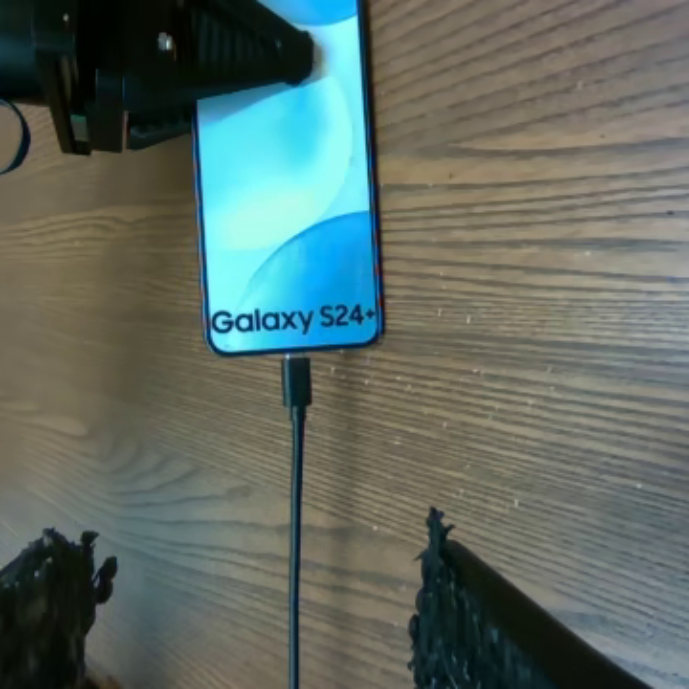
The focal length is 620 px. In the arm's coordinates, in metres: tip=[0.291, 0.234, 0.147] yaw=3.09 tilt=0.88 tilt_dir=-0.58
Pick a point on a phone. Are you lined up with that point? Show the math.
Phone: at (291, 284)
Spot straight below the gripper: (608, 438)
Offset right in the image ~ -0.124 m
Offset up in the image ~ 0.055 m
Image right, in the arm's axes = (cos(yaw), sin(yaw)) = (cos(3.09), sin(3.09)) = (-0.999, 0.052)
Image up, in the arm's axes = (-sin(yaw), cos(yaw)) = (-0.052, -0.999)
Move = offset right * image right + offset up * image up = -0.124 * (-0.999, 0.052) + 0.055 * (-0.052, -0.999) = (0.121, -0.061) m
Target = tip + move = (0.291, 0.234) + (0.121, -0.061) = (0.412, 0.173) m
Length of the move = sqrt(0.121**2 + (-0.061)**2) = 0.136 m
Lined up (within 0.02 m)? 0.136 >= 0.02, so no
